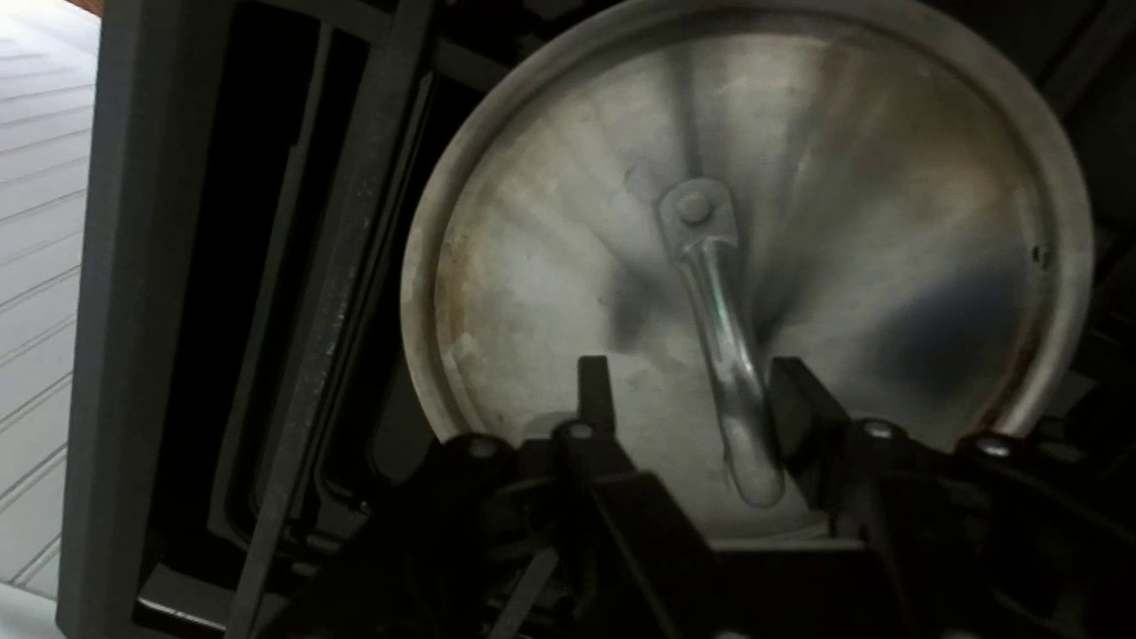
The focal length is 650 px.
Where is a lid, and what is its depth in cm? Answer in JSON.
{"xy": [551, 267], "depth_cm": 17.8}
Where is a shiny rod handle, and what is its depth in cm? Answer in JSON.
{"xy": [723, 311], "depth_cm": 16.2}
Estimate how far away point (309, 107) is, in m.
0.188
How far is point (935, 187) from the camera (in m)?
0.166
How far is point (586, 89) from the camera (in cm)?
15.8
